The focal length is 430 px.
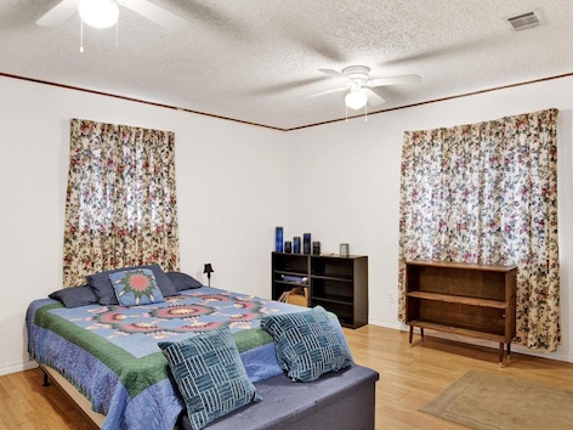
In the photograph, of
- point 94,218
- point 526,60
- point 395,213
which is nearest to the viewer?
point 526,60

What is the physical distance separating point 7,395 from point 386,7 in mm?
3932

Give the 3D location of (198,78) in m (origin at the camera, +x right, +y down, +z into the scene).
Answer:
(-0.82, -1.27, 3.92)

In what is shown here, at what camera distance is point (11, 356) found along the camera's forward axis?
3.75 metres

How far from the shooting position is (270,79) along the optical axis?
3.99 meters

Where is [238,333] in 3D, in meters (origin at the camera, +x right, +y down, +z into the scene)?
(-0.31, 0.77, 2.75)

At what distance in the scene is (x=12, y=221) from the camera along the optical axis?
3780 mm

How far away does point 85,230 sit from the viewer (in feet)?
13.7

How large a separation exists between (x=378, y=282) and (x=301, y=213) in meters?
1.57

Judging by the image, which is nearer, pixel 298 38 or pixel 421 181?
pixel 298 38

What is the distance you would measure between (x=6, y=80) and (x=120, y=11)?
1.87 metres

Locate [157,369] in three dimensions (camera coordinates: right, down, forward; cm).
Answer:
(-68, 81, 221)

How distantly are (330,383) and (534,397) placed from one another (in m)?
1.80

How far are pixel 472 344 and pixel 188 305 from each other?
3.02 meters

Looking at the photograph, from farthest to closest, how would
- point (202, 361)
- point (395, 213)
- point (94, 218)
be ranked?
point (395, 213) → point (94, 218) → point (202, 361)

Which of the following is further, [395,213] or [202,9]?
[395,213]

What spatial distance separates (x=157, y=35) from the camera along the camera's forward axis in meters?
2.95

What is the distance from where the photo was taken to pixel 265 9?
260cm

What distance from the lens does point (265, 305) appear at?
12.0 feet

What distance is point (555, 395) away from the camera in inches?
131

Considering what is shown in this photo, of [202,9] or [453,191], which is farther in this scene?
[453,191]

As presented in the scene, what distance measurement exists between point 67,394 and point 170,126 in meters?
3.03

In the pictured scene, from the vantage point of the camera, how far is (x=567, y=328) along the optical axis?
4.04 metres
